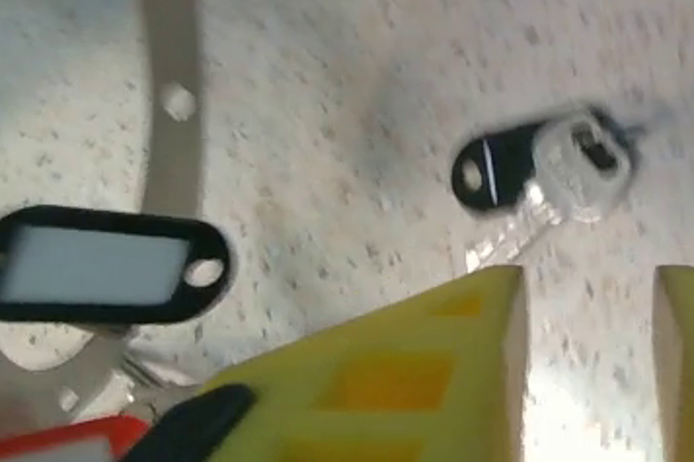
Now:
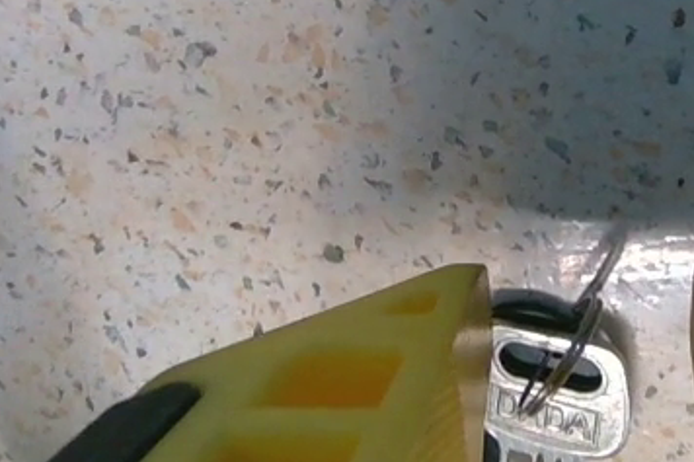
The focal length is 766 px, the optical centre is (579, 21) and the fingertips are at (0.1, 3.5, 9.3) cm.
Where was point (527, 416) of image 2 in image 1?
[564, 164]
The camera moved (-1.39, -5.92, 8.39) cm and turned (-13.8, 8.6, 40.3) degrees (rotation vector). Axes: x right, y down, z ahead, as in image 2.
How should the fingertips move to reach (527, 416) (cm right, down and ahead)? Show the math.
In image 1: (564, 164)
Lens distortion: small
Corrected for the turn = (564, 164) rotated by (13.8, -8.6, -40.3) degrees = (491, 8)
Parallax in y = 8 - 416 = -408 px
Pixels from centre = 8 - 21 = -13 px
Depth = (focal length * move down - pixels from centre * move ahead) / parallax = (766 * (-5.92) - (-13) * 8.39) / (-408) = (-4534.72 - (-109.07)) / (-408) = -4425.65 / (-408) = 10.8 cm
Right of the camera = (x - centre x) * depth / focal length = (527 - 579) * 10.8 / 766 = -0.7 cm
Down from the camera = (y - centre y) * depth / focal length = (416 - 21) * 10.8 / 766 = 5.6 cm
From the fingertips = (right, down, depth) - fingertips = (-0.7, 5.6, 10.8) - (0.1, 3.5, 9.3) = (-0.8, 2.1, 1.5) cm
Is that point where the fingertips would close? no
